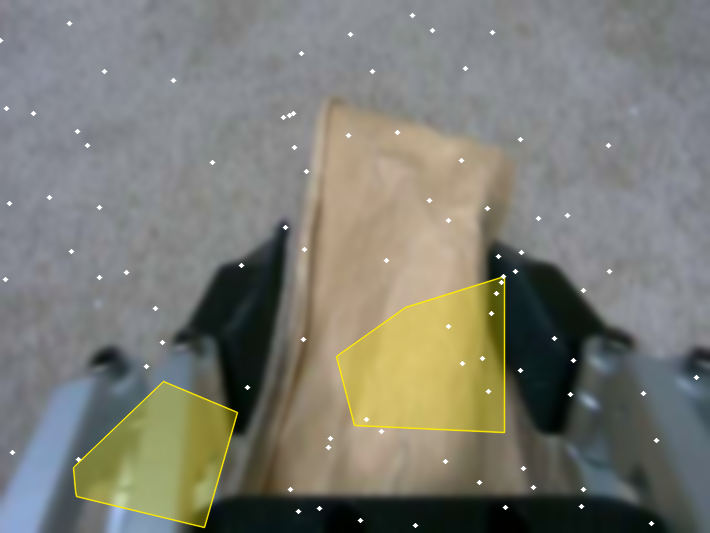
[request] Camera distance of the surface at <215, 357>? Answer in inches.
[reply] 3.2
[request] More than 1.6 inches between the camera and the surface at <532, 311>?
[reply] yes
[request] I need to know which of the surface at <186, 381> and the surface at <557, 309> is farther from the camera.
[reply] surface at <557, 309>
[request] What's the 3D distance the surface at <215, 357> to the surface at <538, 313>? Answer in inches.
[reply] 3.1
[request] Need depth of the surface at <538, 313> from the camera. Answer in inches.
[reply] 3.7
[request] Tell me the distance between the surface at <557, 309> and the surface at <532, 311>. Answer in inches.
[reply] 0.2
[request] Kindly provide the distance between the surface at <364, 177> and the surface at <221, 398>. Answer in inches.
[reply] 2.9
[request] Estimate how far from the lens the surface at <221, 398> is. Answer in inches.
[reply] 3.3
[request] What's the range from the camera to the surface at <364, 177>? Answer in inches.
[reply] 5.1
